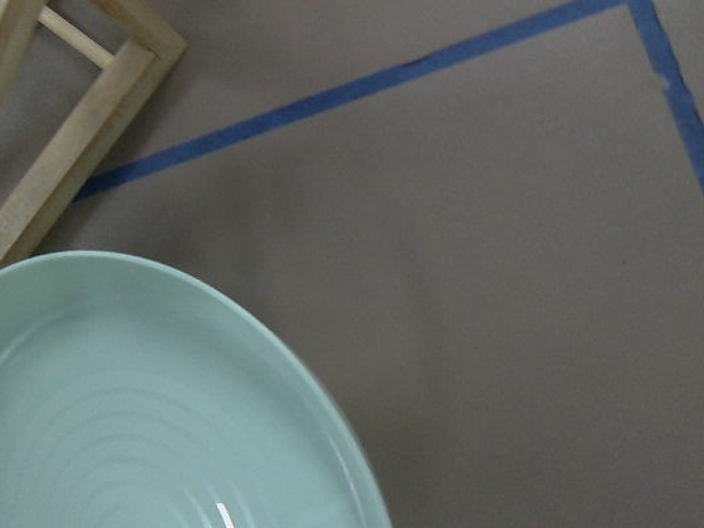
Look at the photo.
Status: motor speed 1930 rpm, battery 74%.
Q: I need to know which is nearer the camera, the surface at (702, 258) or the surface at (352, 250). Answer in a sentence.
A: Of the surface at (702, 258) and the surface at (352, 250), nearest the camera position is the surface at (702, 258).
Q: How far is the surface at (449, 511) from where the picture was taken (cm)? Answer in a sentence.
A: The distance from the camera to the surface at (449, 511) is 25.7 centimetres.
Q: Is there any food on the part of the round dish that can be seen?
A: No, the part of the dish in view is empty.
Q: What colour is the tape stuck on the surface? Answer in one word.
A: Blue
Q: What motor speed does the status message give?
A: 1930 rpm
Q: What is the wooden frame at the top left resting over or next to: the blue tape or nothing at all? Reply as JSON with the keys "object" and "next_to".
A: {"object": "wooden frame", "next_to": "blue tape"}
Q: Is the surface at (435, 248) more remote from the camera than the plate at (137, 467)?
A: yes
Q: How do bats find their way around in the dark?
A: Many bats make high-pitched calls and listen for the echoes.
